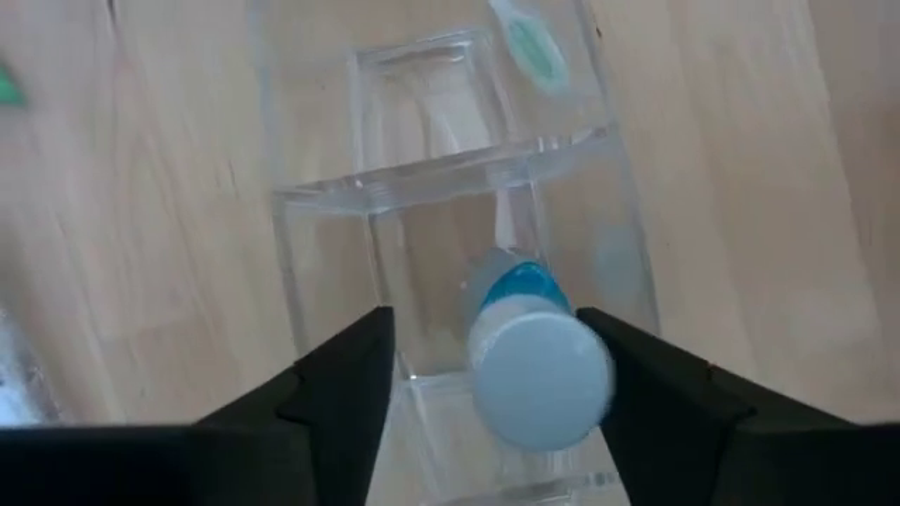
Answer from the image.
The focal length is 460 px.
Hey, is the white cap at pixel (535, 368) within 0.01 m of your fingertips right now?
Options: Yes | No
No
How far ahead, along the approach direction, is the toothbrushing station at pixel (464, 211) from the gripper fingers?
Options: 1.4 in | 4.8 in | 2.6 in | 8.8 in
2.6 in
